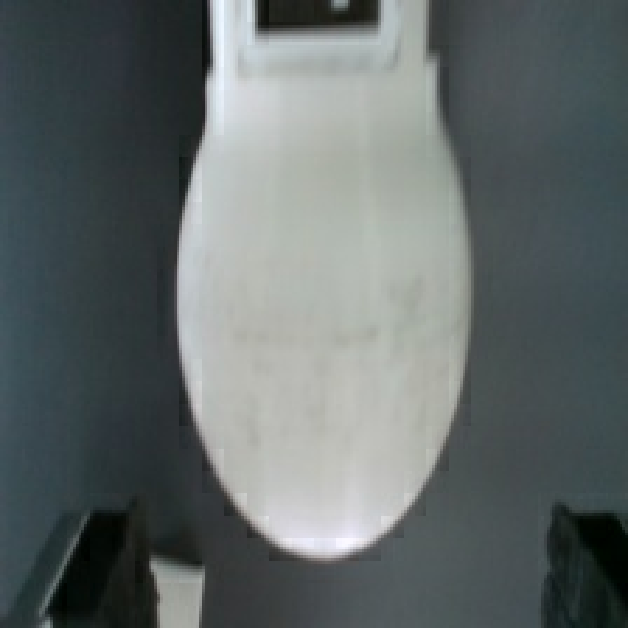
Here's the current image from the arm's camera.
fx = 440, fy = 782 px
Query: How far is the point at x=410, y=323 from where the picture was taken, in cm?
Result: 7.1cm.
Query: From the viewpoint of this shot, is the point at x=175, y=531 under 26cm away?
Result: Yep.
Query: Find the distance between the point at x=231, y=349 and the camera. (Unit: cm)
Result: 7.1cm.
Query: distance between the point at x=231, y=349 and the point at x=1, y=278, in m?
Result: 0.086m.
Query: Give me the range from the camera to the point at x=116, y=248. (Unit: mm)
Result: 120mm.
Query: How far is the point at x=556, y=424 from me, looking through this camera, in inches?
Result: 5.9in.
